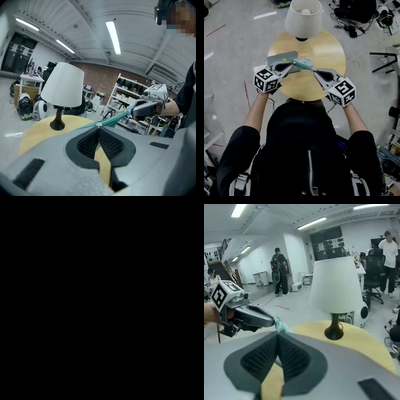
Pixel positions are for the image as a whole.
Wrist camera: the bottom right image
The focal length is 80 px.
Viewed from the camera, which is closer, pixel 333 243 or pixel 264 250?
pixel 264 250

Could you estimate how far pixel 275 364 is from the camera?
322 mm

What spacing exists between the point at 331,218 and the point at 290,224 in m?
1.880

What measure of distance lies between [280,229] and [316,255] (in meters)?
2.776

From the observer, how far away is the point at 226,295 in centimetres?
15.7

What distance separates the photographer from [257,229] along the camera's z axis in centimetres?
245.1

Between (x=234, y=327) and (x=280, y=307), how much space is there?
2241 millimetres

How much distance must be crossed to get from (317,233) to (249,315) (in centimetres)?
568.2

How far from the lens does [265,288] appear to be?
3.566m

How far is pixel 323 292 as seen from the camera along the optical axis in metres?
0.295

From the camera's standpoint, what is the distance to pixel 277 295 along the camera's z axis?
130.69 inches

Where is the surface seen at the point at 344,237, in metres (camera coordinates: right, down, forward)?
(2.396, -3.206, 3.668)

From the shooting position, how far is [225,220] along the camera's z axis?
3.616 ft

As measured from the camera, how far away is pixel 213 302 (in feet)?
0.514

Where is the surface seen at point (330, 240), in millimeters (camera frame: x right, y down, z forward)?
(1757, -3277, 4059)

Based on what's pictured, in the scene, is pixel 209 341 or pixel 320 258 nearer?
pixel 209 341

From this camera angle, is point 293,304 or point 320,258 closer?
point 293,304

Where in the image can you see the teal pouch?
(281,328)
